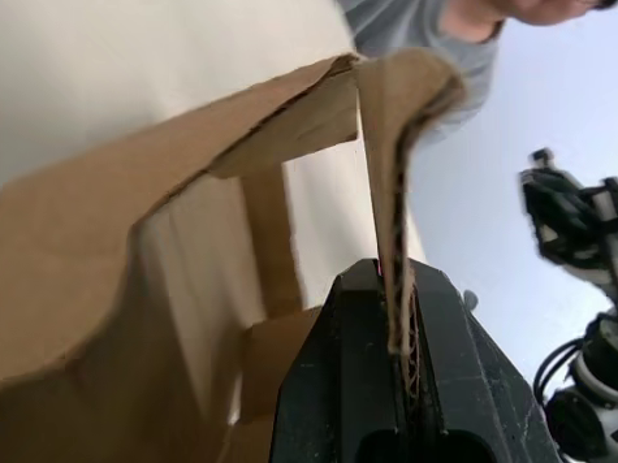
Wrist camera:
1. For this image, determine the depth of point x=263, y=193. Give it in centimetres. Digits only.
18.9
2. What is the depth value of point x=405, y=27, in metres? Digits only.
0.874
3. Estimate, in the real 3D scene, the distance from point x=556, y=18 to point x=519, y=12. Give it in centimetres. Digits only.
6.0
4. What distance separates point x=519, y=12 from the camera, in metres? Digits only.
0.828
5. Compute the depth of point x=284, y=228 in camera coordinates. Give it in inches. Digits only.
7.7
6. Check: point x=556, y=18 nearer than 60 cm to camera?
no
